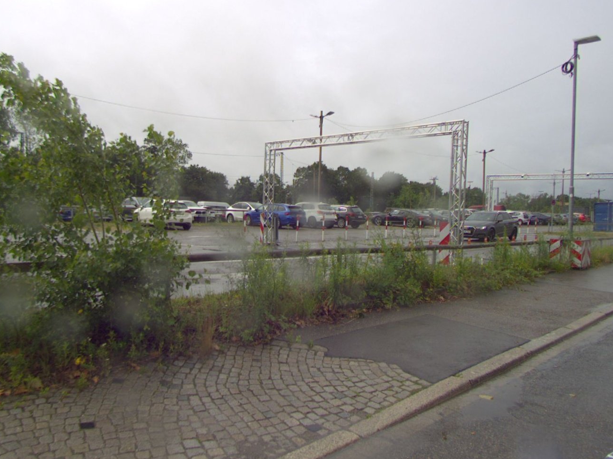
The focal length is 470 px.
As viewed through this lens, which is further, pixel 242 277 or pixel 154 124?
pixel 242 277

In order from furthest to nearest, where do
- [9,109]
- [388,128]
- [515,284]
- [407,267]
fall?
[388,128] > [515,284] > [407,267] > [9,109]

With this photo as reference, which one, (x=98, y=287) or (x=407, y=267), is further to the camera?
(x=407, y=267)

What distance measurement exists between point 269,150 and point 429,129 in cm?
567

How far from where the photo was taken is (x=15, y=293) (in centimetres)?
372

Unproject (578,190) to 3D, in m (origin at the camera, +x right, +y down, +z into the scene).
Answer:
(7.72, -1.09, 14.64)

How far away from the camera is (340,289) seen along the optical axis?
6429 millimetres

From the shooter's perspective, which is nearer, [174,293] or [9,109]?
[9,109]

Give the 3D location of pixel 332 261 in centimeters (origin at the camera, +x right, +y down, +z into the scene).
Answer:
(37, 45, 700)

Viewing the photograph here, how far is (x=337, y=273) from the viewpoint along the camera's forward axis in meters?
6.24

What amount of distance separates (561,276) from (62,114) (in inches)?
451

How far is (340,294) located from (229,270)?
7.79ft

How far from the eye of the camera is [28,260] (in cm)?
421

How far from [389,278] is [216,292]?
2.90m

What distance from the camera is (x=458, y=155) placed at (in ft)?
39.7

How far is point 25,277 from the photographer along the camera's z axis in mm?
4050

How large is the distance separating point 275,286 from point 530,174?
26.3 metres

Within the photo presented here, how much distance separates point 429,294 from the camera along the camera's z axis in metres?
8.33

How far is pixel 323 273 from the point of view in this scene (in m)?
7.87

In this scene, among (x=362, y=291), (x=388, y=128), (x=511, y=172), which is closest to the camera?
(x=362, y=291)

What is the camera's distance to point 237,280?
532 cm

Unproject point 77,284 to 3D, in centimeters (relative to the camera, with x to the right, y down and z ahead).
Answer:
(-210, 49, 410)

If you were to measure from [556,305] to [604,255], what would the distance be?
10052 mm
